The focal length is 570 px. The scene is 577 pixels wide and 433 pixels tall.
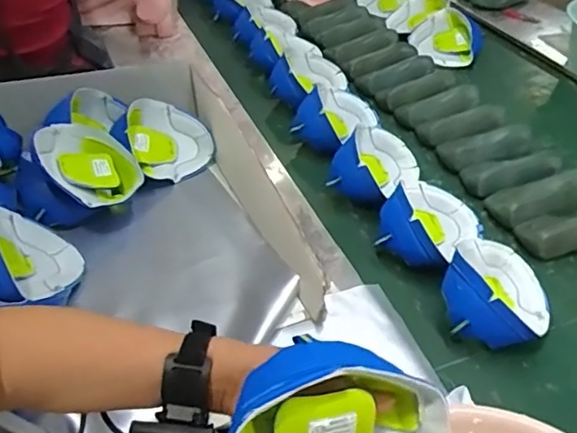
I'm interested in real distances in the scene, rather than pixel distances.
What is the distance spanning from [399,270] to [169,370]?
515 millimetres

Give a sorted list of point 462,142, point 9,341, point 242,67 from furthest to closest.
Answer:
1. point 242,67
2. point 462,142
3. point 9,341

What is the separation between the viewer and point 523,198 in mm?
946

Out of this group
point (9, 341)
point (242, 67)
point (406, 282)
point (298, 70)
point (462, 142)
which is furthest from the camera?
point (242, 67)

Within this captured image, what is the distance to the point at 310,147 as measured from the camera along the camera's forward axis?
1.095 m

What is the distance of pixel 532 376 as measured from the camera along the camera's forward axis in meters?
0.727

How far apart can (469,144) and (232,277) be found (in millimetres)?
541

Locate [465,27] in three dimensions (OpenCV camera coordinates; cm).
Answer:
(45.6, -48.6, 145.5)

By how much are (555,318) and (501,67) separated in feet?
2.624

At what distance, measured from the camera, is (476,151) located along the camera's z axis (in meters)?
1.062

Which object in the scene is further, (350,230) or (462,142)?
(462,142)

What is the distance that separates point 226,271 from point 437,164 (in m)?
0.506

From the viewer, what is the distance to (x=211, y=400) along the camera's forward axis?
44.0cm

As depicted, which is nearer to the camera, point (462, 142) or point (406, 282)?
point (406, 282)

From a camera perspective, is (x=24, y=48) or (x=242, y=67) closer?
(x=24, y=48)

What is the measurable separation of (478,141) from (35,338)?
0.868 metres

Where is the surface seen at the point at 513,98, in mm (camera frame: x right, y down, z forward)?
(530, -278, 1332)

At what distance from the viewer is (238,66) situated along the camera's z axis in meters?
1.388

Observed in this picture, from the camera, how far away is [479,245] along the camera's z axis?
82.8 centimetres

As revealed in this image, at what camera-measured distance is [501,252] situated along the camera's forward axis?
85.0 cm

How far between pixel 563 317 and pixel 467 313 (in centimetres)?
18.1

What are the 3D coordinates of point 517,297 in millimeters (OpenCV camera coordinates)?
(331, 117, 818)

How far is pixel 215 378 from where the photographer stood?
17.15 inches
